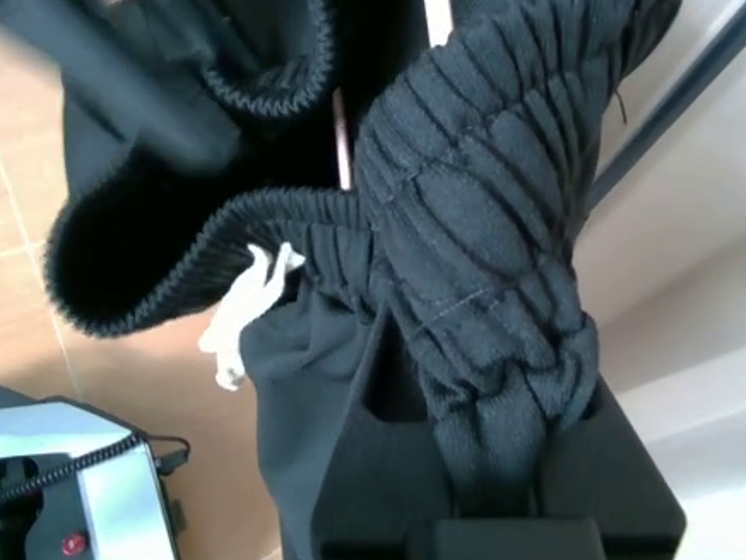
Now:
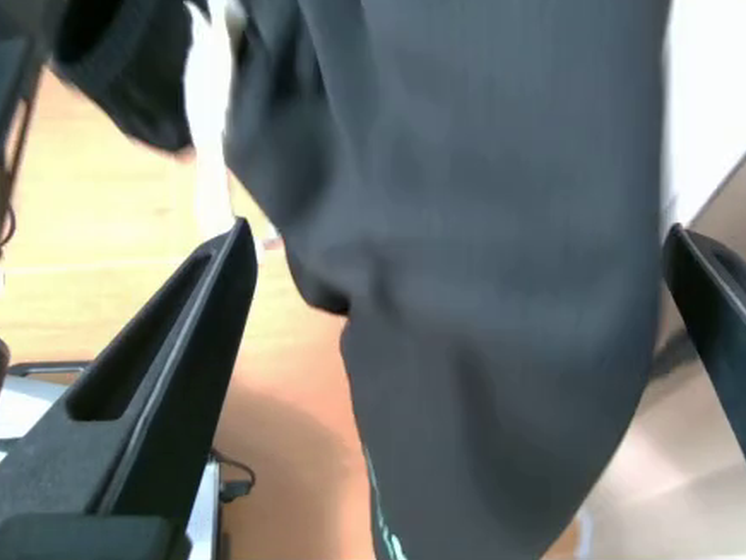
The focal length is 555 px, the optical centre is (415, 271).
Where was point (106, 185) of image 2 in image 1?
out of view
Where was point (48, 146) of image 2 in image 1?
out of view
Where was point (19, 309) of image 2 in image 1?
out of view
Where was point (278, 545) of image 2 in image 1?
[230, 496]
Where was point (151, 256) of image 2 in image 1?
[0, 248]
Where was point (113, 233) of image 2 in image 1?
out of view
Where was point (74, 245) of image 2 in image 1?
out of view
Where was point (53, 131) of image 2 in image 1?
out of view
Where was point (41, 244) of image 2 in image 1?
out of view
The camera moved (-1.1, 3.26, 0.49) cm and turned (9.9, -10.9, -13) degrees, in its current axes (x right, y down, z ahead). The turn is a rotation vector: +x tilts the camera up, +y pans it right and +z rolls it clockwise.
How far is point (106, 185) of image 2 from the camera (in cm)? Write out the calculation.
In image 1: out of view, so can't triangulate
Estimated depth ~ 136.5 cm
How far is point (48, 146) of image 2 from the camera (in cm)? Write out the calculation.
In image 1: out of view, so can't triangulate
Estimated depth ~ 138.9 cm
